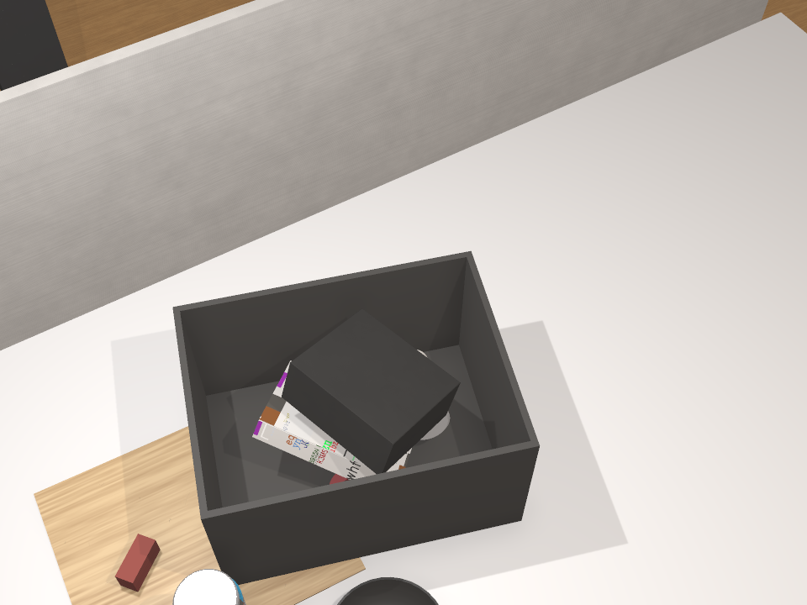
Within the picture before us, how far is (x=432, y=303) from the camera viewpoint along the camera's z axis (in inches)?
56.52

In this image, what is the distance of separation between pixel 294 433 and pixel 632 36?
1.032 meters

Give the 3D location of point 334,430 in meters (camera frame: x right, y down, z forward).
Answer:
(-0.087, 0.160, 1.274)

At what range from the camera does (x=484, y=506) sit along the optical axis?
1.311 meters

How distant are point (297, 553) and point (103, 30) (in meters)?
2.570

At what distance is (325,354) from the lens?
128.5 centimetres

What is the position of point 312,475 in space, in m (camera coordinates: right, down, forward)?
(-0.127, 0.240, 1.417)

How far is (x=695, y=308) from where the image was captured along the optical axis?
1.589 m

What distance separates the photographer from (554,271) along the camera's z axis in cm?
163.0

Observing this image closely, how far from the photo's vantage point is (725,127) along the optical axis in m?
1.817

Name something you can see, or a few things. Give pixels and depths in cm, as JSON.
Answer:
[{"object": "box", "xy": [369, 391], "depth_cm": 126.1}]

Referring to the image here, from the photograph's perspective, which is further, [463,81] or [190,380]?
[463,81]

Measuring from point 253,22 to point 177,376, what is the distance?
1.718ft

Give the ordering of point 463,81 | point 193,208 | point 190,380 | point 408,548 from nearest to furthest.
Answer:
point 190,380
point 408,548
point 193,208
point 463,81

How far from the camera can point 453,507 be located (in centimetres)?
129.0

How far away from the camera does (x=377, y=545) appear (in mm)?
1334

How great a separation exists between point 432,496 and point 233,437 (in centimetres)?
34.7

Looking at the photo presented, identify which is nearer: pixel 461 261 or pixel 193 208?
pixel 461 261
